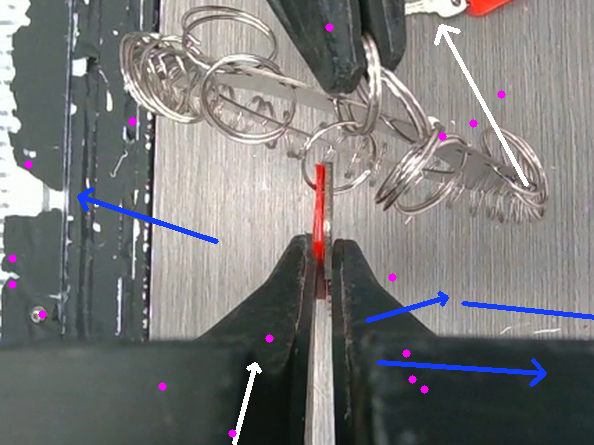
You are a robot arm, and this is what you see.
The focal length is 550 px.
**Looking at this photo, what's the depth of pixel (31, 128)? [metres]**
Pixel (31, 128) sits about 0.394 meters away.

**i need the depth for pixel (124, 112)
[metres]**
The camera is 0.385 meters from pixel (124, 112).

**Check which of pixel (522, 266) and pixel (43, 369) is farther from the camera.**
I'd go with pixel (522, 266).

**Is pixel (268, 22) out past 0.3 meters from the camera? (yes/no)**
Yes.

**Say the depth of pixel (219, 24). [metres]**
About 0.374 meters from the camera.

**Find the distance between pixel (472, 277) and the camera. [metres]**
Its depth is about 0.353 meters.

